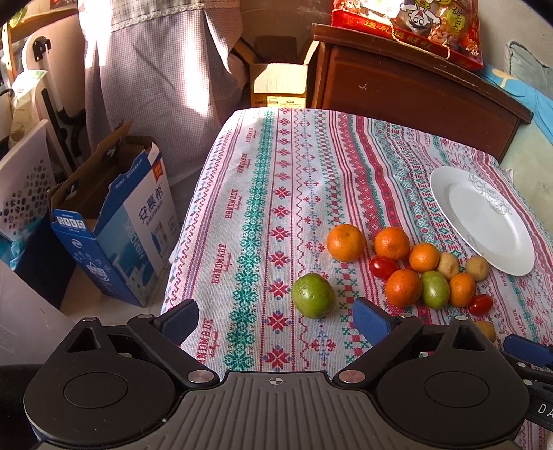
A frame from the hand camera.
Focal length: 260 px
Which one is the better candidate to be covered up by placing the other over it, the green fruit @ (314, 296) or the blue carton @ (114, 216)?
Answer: the green fruit
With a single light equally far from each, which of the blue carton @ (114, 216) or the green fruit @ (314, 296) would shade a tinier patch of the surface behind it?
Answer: the green fruit
